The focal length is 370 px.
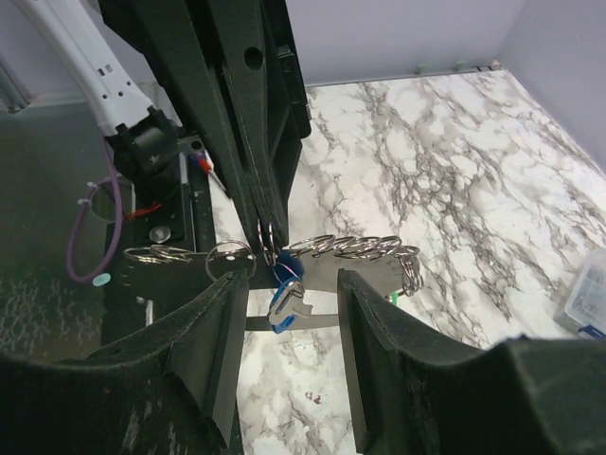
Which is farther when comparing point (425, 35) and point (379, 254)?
point (425, 35)

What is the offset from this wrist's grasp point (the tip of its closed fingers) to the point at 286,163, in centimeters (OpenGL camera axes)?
(-0.4, 5.5, -4.7)

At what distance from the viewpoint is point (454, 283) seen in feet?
1.760

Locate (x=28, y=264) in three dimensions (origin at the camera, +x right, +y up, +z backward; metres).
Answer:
(-0.387, -0.048, -0.512)

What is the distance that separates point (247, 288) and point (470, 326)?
439mm

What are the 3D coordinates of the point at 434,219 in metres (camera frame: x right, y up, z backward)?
(0.207, 0.017, -0.599)

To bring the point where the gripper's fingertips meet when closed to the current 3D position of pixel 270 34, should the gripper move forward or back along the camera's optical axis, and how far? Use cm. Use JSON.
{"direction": "forward", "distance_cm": 2.1}

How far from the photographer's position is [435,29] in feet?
2.631

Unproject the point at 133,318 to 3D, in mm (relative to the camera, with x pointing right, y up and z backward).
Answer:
(-225, -115, -479)

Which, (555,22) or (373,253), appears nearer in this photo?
(373,253)

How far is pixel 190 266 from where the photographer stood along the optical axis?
0.568ft

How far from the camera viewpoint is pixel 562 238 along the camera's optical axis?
593mm

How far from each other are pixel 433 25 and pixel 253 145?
0.806 m

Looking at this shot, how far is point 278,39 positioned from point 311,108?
1.864 ft

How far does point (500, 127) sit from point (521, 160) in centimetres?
9.2

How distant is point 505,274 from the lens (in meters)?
0.549

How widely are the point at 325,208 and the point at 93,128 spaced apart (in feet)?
1.471

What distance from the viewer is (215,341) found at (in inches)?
3.98

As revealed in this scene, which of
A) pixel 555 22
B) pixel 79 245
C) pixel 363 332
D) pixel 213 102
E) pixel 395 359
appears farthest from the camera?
pixel 555 22

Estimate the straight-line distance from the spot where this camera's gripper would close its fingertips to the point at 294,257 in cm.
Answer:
2.4

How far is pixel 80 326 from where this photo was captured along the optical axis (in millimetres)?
470

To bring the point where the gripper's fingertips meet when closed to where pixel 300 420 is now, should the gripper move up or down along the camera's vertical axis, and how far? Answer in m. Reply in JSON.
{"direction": "down", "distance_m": 0.200}

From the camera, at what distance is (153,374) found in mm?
62

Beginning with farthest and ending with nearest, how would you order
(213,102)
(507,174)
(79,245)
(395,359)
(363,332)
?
1. (507,174)
2. (79,245)
3. (213,102)
4. (363,332)
5. (395,359)

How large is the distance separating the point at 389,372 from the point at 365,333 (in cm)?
2.6

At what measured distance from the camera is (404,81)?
0.803m

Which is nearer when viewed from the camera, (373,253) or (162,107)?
(373,253)
